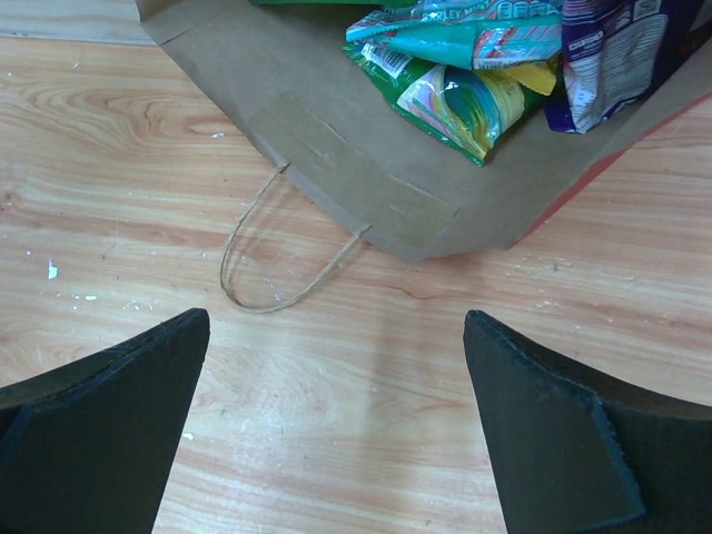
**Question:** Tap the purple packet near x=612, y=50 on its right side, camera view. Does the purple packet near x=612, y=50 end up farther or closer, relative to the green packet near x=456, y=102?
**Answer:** Closer.

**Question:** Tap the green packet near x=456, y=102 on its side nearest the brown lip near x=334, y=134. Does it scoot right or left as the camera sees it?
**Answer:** Right.

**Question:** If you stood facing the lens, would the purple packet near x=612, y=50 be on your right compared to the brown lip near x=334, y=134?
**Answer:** No.

